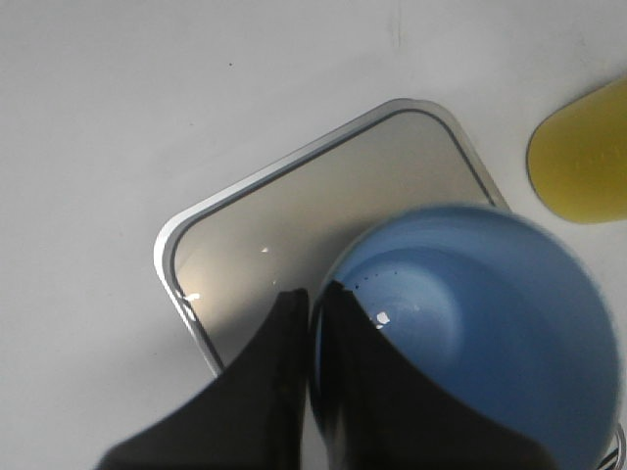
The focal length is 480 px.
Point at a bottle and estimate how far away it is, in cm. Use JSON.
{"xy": [580, 157], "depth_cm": 21.5}
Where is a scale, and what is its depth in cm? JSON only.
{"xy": [293, 225], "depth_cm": 19.3}
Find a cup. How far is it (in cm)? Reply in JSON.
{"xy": [480, 323], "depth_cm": 18.1}
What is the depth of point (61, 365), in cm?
21.0
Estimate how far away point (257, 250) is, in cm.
19.0
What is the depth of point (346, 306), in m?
0.111
